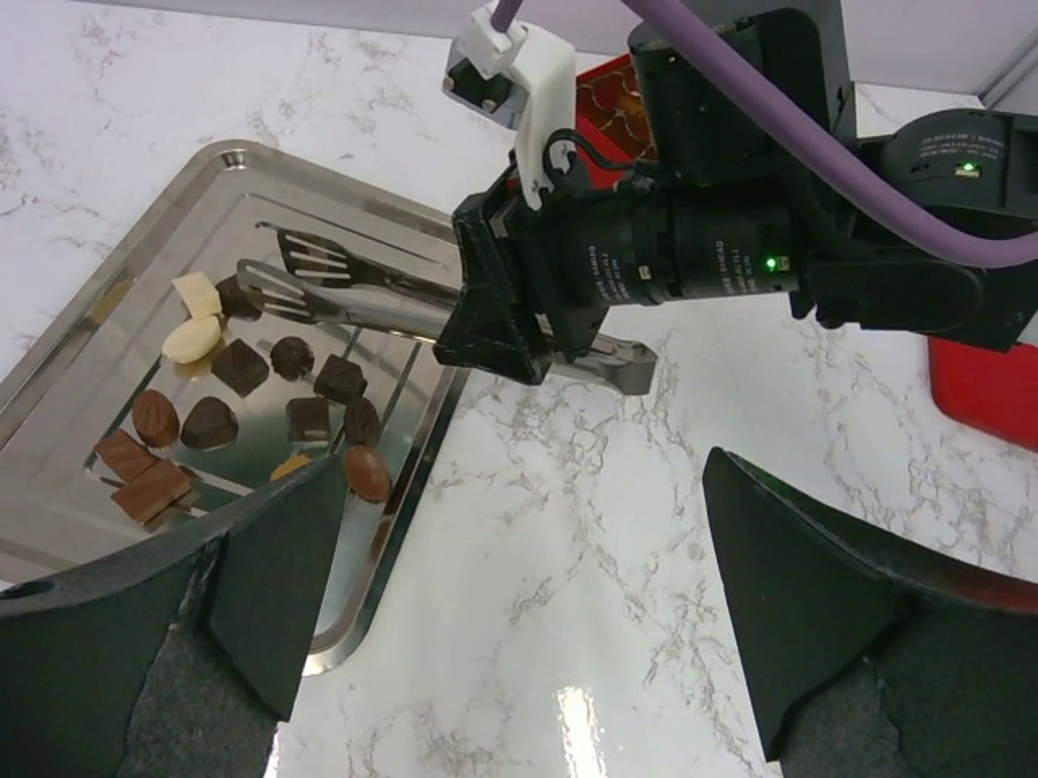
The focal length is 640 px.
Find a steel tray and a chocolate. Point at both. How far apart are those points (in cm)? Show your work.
Steel tray: pixel (98, 324), depth ≈ 41.7 cm
Chocolate: pixel (244, 370), depth ≈ 41.0 cm
Difference across the image ≈ 10.6 cm
Depth difference = 41.7 - 41.0 = 0.7 cm
Distance = √(difference across the image² + depth difference²) = √(10.6² + 0.7²) = 10.6 cm
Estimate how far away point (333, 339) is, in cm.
45.3
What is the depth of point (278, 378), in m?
0.43
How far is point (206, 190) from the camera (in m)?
0.48
